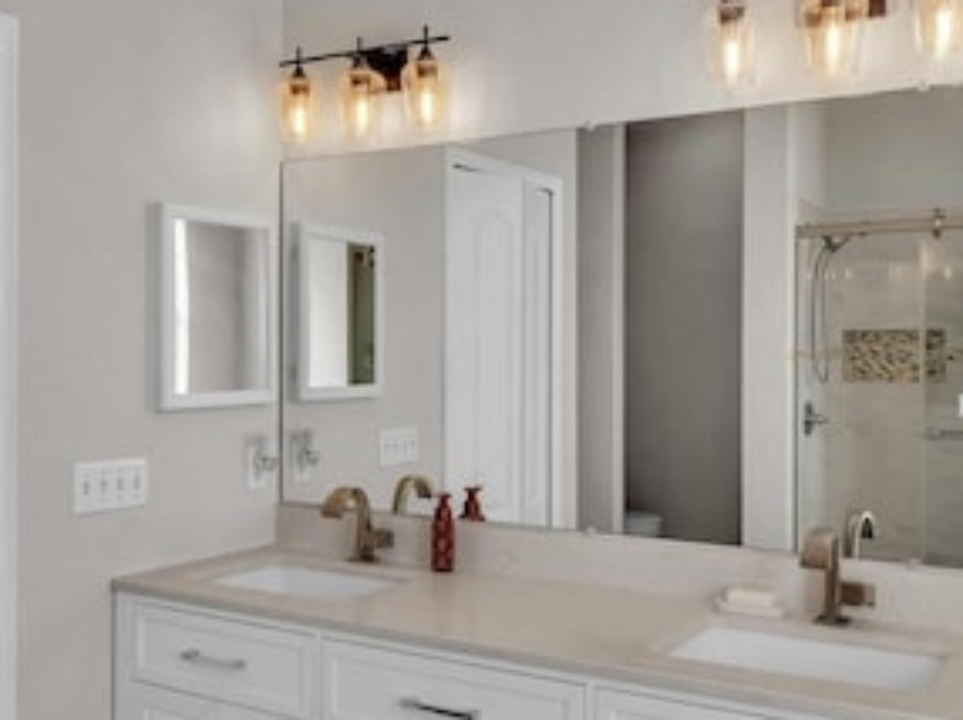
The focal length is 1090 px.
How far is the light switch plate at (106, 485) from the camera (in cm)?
252.9
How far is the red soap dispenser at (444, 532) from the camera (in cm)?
269.9
